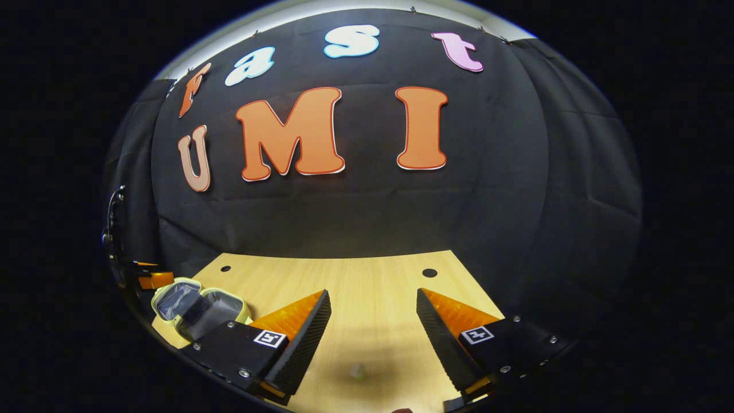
**What's the depth to the spot at pixel (398, 194) (millimetres)?**
~583 mm

**depth of the spot at pixel (359, 90)
(Unit: millimetres)**
~419 mm

**Check: the spot at pixel (510, 209) nearer than 300 mm to camera? Return a boolean.**
false

**Compute the depth of the spot at pixel (430, 144) in camera coordinates. (Unit: millimetres)**
~503 mm

**Is the gap between the camera and the spot at pixel (446, 100) smaller than 770 mm? Return a boolean.**
true

